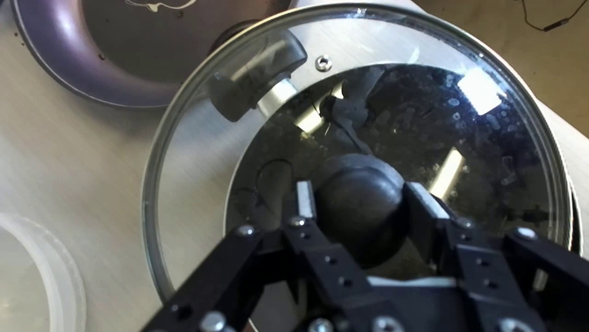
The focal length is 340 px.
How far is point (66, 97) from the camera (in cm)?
39.3
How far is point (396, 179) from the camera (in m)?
0.158
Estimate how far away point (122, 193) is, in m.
0.376
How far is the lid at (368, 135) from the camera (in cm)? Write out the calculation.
Real span ≈ 22.9 cm
Opposite edges: (148, 164), (540, 113)
Apparent span = √((540 − 148)² + (164 − 113)²) = 395 px
Depth = focal length × real span / apparent span = 340 × 22.9 / 395 = 19.7 cm
